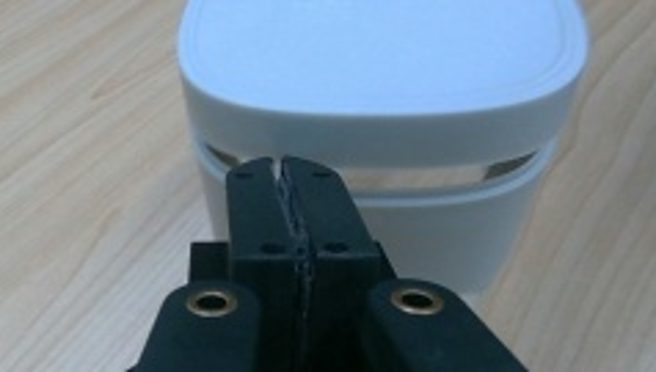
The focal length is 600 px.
please estimate depth for the surface at x=318, y=370
(A) 3.4 inches
(B) 0.4 inches
(C) 0.8 inches
(D) 1.6 inches
(A) 3.4 inches

How far is the surface at x=117, y=260 to the surface at x=445, y=334?
(A) 1.5 inches
(B) 15.1 inches
(C) 7.0 inches
(D) 3.3 inches
(C) 7.0 inches

ok so the surface at x=144, y=100 and the surface at x=111, y=213, which one is further away from the camera in this shot
(A) the surface at x=144, y=100
(B) the surface at x=111, y=213
(A) the surface at x=144, y=100

Let me check the distance from the surface at x=144, y=100 to the surface at x=318, y=370.
(A) 19.1 inches
(B) 8.8 inches
(C) 4.1 inches
(D) 1.9 inches
(B) 8.8 inches

Along the viewing direction, how far away is the surface at x=128, y=356?
(A) 27.0 inches
(B) 14.5 inches
(C) 7.8 inches
(D) 50.4 inches
(C) 7.8 inches

